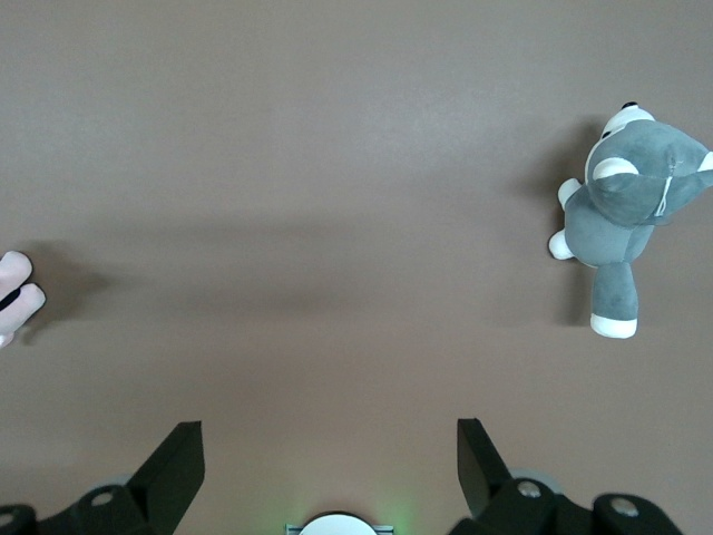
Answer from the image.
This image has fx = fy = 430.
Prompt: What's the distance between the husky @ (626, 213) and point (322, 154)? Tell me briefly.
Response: Roughly 14.9 inches.

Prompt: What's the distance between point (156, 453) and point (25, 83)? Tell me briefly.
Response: Roughly 26.2 inches.

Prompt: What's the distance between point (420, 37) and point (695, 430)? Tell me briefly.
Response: Roughly 28.8 inches.

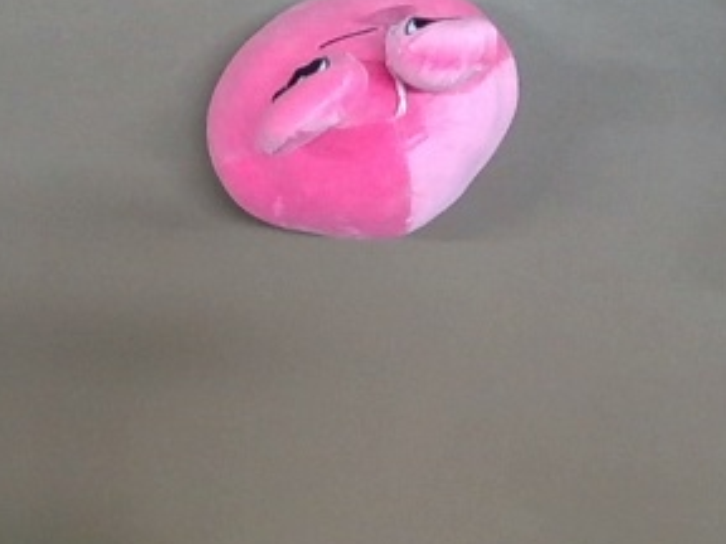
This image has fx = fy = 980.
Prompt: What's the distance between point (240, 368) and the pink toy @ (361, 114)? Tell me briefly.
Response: Roughly 10.5 inches.

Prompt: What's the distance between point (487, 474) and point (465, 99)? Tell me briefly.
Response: Roughly 12.5 inches.

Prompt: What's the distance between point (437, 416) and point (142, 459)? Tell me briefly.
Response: Roughly 8.6 inches.

